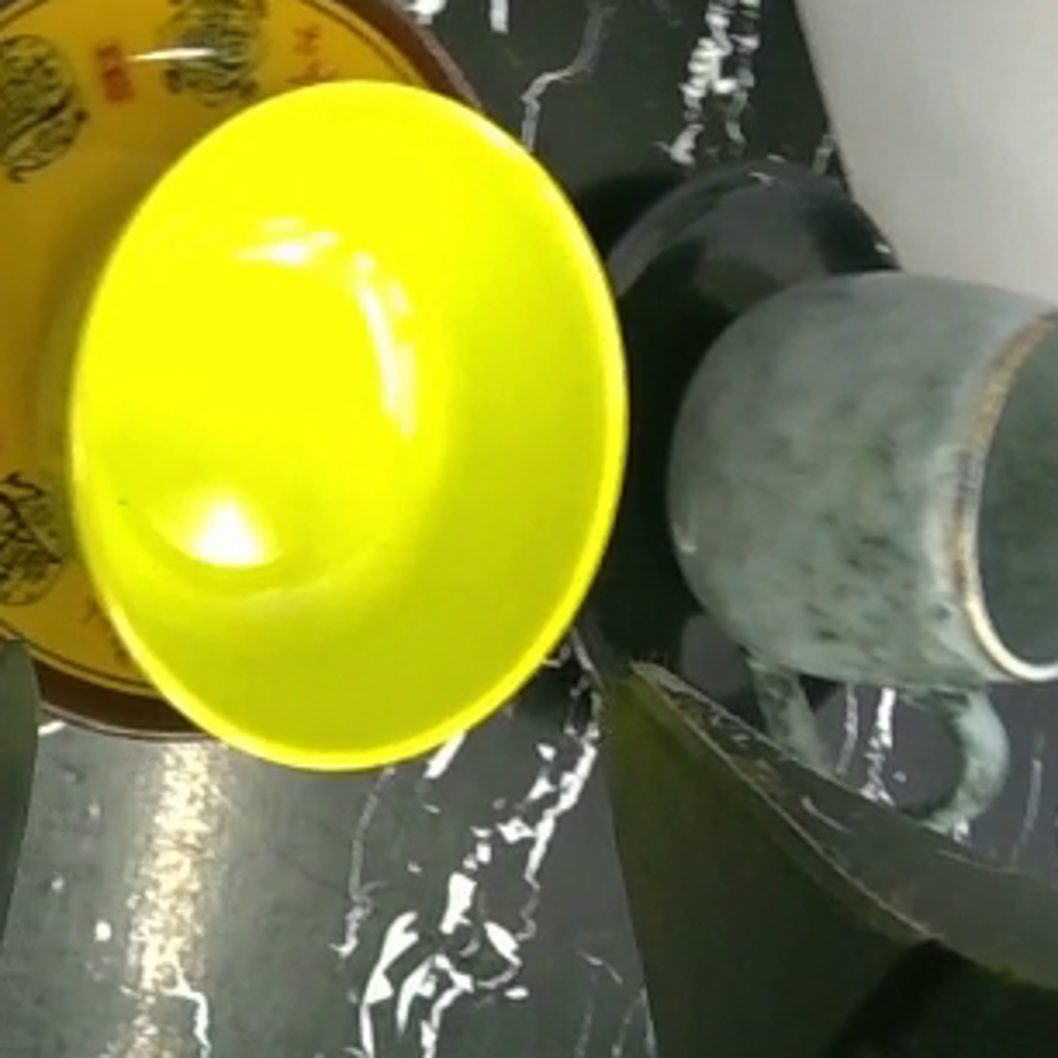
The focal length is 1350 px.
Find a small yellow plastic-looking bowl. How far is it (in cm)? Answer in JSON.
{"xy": [350, 378], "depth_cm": 26.8}
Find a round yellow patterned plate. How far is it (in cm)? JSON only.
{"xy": [12, 126], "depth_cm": 23.3}
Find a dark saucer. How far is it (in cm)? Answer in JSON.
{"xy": [741, 233], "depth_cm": 33.0}
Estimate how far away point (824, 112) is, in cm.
36.7
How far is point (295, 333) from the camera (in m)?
0.261
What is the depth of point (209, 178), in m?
0.211
